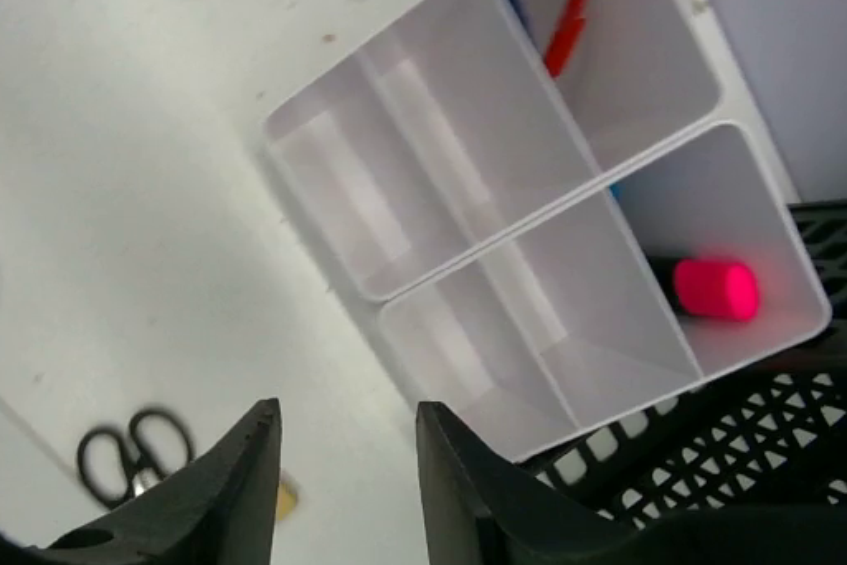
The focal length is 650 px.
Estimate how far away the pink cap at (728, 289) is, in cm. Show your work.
Real size ≈ 3.4 cm
Endpoints: (676, 289), (758, 289)
Size in pixels = 758 - 676 = 82 px
Depth = focal length * real size / size in pixels = 650 * 3.4 / 82 = 27.0 cm
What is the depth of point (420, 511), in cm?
37.3
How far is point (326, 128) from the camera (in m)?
0.337
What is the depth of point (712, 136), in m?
0.245
